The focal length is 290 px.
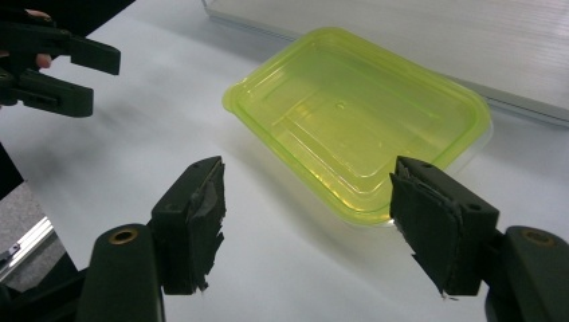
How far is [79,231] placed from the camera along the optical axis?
0.257m

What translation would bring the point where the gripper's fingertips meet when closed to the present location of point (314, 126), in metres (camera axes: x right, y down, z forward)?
(0.012, -0.029, 0.084)

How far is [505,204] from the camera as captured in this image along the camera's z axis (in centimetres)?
18.6

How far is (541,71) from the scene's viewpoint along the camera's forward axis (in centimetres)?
21.0

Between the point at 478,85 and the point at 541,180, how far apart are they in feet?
0.259

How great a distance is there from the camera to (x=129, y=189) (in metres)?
0.268

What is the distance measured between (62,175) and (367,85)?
31.0 centimetres

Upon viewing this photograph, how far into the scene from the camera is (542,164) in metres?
0.192

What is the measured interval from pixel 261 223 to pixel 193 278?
15.0cm

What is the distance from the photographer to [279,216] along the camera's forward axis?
0.724 ft

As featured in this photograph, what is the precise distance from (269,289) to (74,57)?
0.836 feet

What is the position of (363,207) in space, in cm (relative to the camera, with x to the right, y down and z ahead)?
(4.2, 2.5, 15.4)

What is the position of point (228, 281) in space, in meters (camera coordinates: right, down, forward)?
(-0.039, 0.085, 0.204)

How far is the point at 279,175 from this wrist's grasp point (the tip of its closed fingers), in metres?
0.127

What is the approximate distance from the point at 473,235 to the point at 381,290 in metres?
0.128

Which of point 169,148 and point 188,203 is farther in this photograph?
point 169,148

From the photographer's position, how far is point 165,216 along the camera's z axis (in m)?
0.068

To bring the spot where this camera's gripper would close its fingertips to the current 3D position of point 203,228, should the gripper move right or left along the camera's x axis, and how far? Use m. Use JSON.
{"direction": "left", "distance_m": 0.030}

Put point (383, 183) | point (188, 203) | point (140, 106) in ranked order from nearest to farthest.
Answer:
point (188, 203) → point (383, 183) → point (140, 106)

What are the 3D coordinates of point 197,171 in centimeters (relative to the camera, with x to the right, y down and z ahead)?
(-2.7, 0.3, 9.0)

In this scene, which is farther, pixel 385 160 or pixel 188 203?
pixel 385 160

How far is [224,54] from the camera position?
0.341 meters

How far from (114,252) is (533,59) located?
0.287 metres

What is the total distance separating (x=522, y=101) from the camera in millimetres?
206

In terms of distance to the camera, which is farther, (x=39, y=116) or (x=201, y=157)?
(x=39, y=116)

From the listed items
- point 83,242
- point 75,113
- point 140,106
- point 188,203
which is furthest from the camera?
point 140,106

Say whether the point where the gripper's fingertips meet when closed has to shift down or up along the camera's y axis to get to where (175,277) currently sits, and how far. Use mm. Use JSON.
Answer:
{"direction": "down", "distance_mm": 22}
